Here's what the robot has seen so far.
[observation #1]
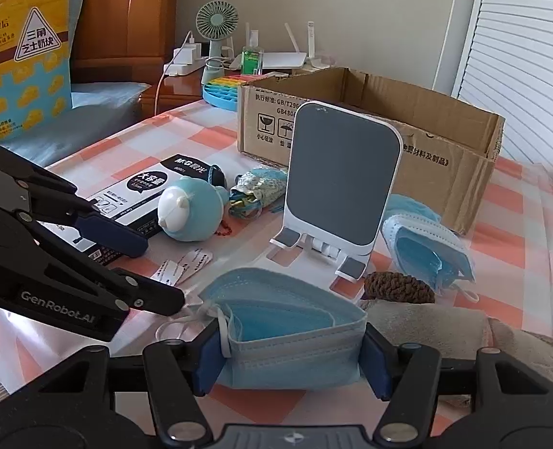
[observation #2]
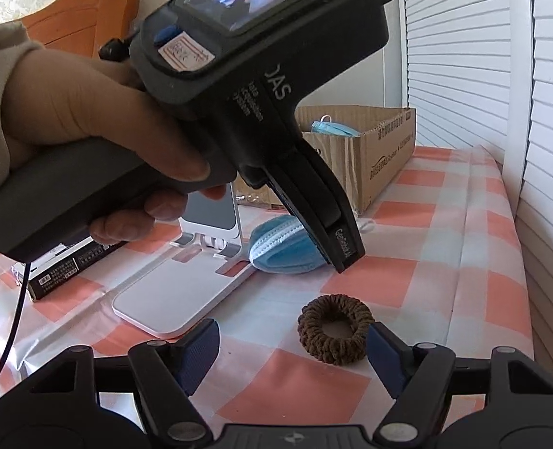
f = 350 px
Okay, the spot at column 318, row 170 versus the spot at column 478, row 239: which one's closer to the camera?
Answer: The spot at column 318, row 170.
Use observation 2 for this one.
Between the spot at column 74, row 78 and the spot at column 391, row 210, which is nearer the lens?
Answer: The spot at column 74, row 78.
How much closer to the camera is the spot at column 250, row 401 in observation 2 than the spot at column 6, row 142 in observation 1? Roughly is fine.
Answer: 44 cm.
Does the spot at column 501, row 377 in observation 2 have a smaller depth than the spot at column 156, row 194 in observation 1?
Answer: Yep.
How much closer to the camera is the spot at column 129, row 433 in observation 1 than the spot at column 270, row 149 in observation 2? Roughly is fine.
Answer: 8 cm.
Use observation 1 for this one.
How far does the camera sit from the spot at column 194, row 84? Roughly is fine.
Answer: 82 cm.
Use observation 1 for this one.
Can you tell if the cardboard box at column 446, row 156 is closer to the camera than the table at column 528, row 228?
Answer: Yep.
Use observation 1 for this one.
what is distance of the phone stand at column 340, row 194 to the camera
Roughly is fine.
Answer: 21 cm.
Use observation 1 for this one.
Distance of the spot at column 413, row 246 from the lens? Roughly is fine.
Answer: 20 cm.
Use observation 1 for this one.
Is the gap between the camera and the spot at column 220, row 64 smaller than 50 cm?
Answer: Nope.
